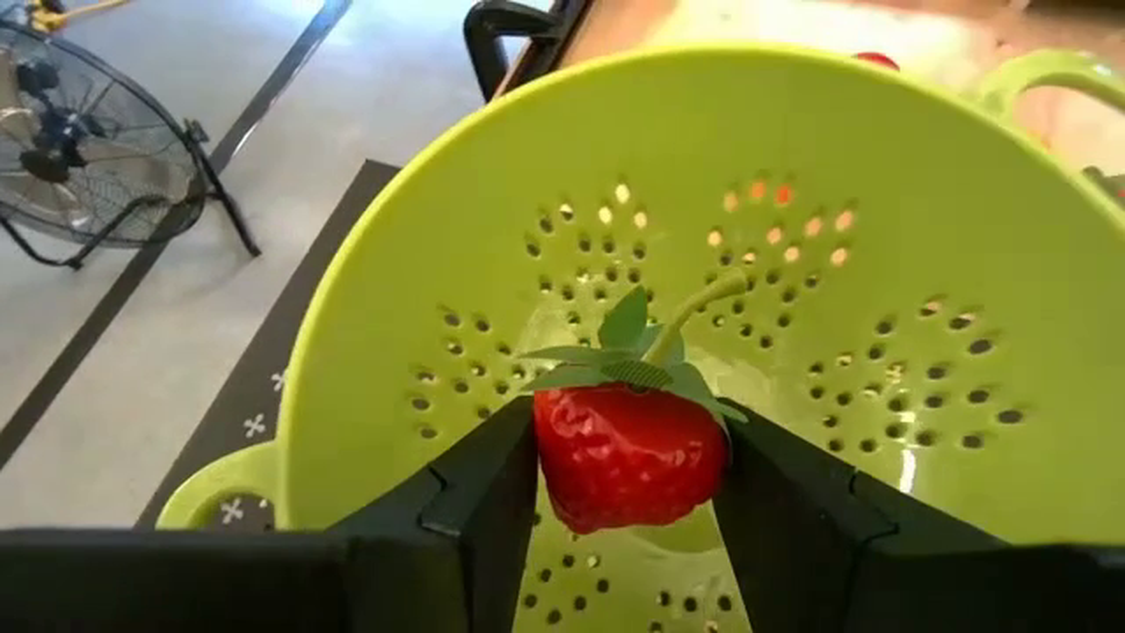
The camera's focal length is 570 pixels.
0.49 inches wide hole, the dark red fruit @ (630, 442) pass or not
No.
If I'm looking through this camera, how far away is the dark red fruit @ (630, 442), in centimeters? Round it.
9 centimeters.
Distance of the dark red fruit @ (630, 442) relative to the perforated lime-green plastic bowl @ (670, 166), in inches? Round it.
3 inches.
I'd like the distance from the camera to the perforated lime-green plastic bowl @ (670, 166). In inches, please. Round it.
6 inches.
